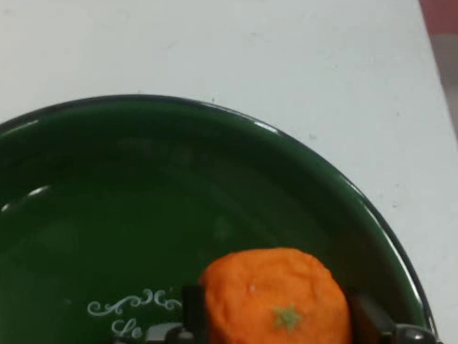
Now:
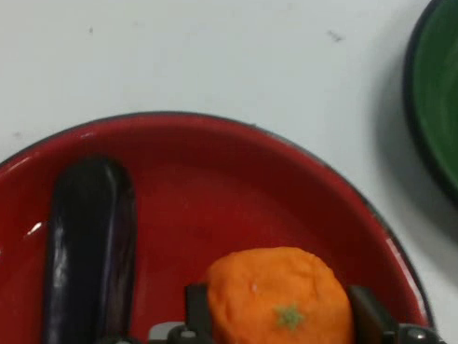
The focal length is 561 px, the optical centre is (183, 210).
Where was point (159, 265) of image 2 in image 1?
out of view
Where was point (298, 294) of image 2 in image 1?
moved
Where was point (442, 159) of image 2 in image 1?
out of view
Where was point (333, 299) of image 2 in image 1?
moved
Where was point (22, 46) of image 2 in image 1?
out of view
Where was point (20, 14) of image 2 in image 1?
out of view
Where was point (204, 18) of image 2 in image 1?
out of view
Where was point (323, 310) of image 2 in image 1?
moved
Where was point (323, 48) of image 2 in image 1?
out of view
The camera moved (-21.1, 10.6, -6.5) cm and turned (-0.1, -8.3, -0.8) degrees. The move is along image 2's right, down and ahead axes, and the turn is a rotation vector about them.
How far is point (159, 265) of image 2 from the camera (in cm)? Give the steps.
Same point in image 1: out of view, so can't triangulate
Estimated depth ≈ 29.0 cm
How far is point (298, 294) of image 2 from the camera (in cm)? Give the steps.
Same point in image 1: it moved, so can't triangulate
Estimated depth ≈ 16.7 cm
